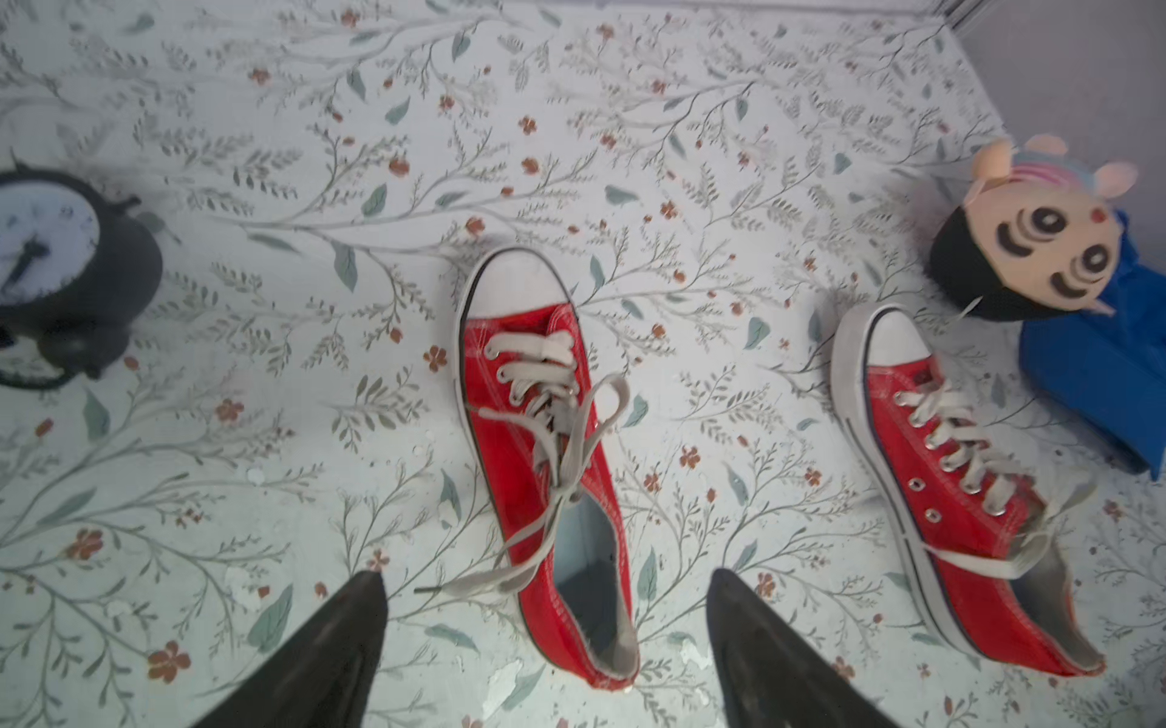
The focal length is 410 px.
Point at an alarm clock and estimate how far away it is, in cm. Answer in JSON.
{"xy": [79, 253], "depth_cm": 22.5}
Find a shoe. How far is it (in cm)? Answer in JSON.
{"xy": [985, 569], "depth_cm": 26.5}
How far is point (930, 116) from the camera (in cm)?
46.2
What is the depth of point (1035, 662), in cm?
26.2
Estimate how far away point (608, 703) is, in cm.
24.4
